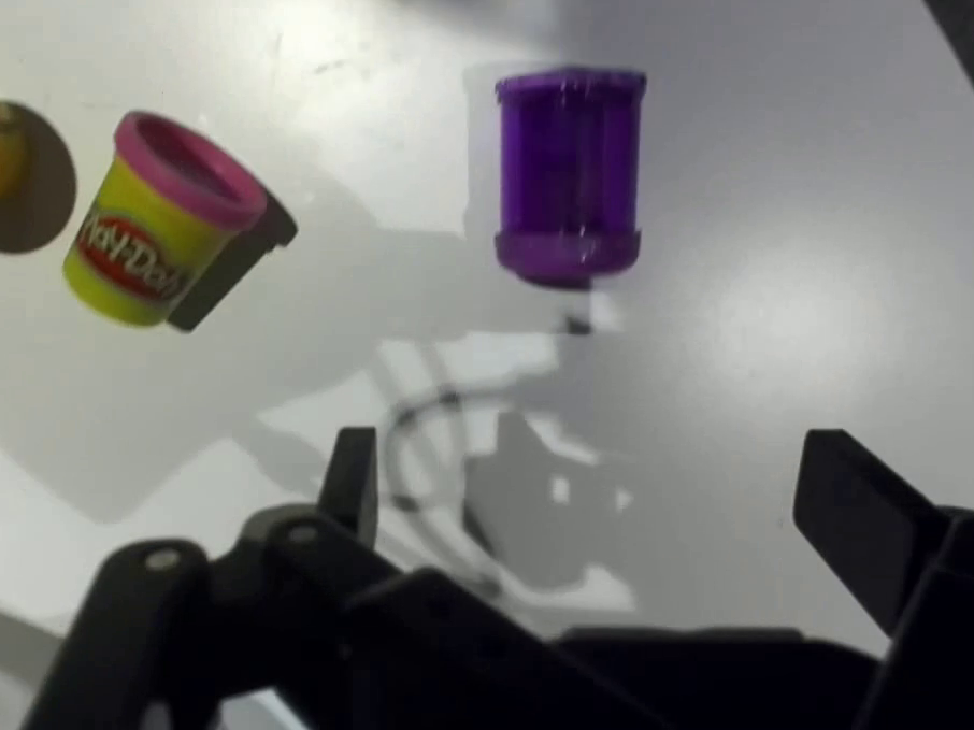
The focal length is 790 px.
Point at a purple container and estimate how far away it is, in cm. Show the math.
Pixel: (570, 172)
Edge pixels: (500, 175), (638, 180)
Size in the image = sqrt((638 - 500)^2 + (180 - 175)^2) = 138 px
Physical size: about 4.2 cm
Depth = focal length * physical size / size in the image = 790 * 4.2 / 138 = 24.0 cm
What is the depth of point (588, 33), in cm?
26.0
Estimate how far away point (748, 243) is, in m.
0.270
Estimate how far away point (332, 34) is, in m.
0.266
